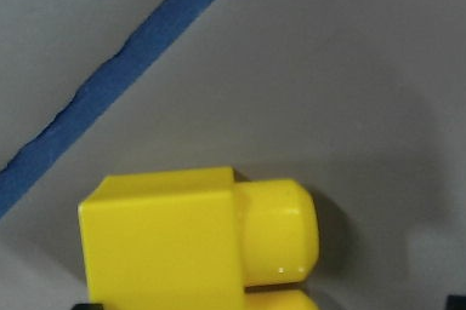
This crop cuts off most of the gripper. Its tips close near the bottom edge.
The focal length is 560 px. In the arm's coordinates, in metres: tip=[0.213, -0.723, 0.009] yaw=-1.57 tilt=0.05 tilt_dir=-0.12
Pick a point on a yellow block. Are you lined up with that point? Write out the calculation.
Yellow block: pixel (195, 279)
Spot straight below the gripper: (277, 306)
Offset right in the image ≈ -0.021 m
Offset up in the image ≈ 0.017 m
Image right, in the arm's axes = (cos(yaw), sin(yaw)) = (cos(-1.57), sin(-1.57)) = (0.001, -1.000)
Image up, in the arm's axes = (-sin(yaw), cos(yaw)) = (1.000, 0.001)
Move = offset right × image right + offset up × image up = -0.021 × (0.001, -1.000) + 0.017 × (1.000, 0.001) = (0.017, 0.021) m
New position = tip + move = (0.213, -0.723) + (0.017, 0.021) = (0.230, -0.702) m
Distance to move = √(0.017² + 0.021²) = 0.027 m
Lined up (within 0.02 m)? 0.027 ≥ 0.02, so no
